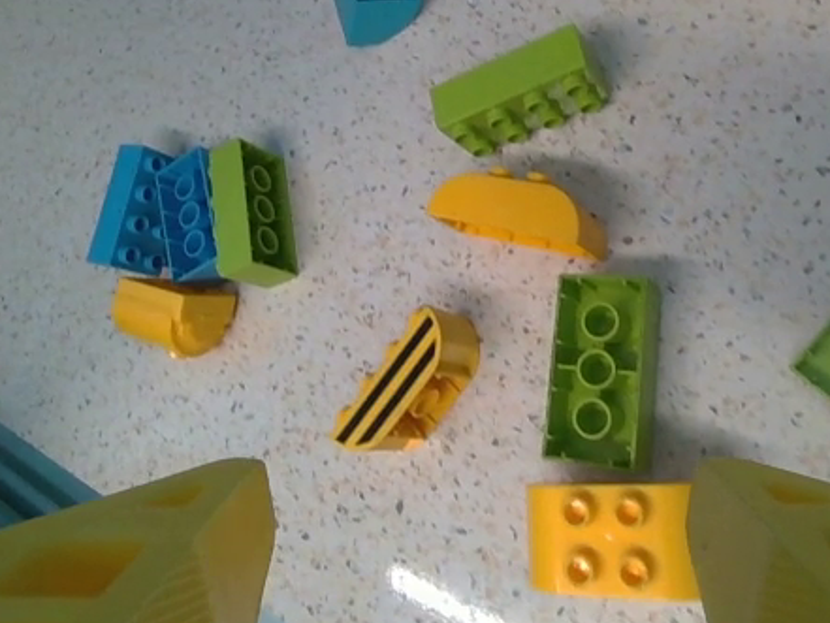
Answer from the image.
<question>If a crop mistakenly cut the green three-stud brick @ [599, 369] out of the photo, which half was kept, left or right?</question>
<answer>Left</answer>
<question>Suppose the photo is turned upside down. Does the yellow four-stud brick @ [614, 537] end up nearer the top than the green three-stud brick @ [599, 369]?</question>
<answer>Yes</answer>
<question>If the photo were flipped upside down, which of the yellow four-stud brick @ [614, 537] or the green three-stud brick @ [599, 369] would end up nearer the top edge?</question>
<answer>The yellow four-stud brick</answer>
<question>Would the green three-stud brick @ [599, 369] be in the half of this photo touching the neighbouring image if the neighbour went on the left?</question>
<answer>No</answer>
